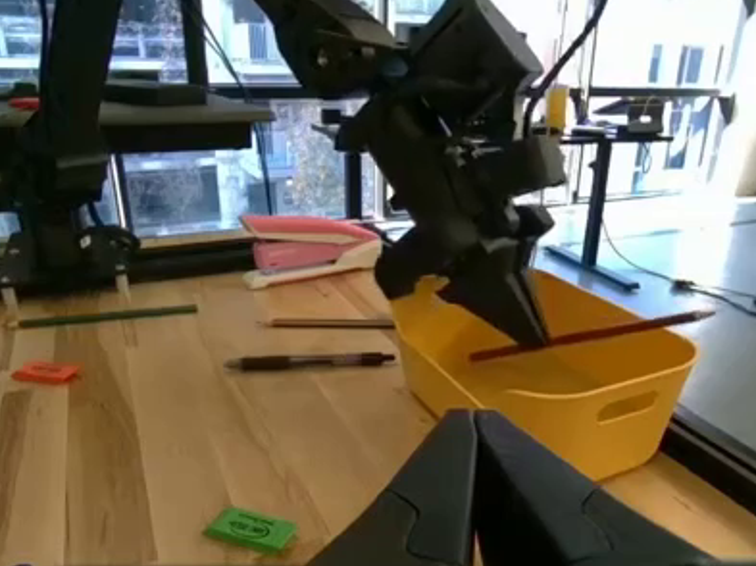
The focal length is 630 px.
- the dark red-brown pencil seen at (631,328) side relative to gripper (left/right): right
- tool tip to the dark red-brown pencil seen at (631,328) along axis (centimeters): 31.9
